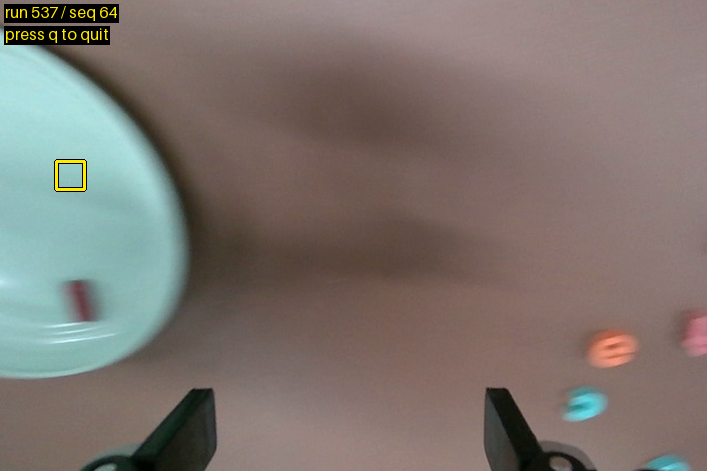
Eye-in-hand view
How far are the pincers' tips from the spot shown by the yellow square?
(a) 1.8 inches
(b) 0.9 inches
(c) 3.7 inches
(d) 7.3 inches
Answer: (d) 7.3 inches
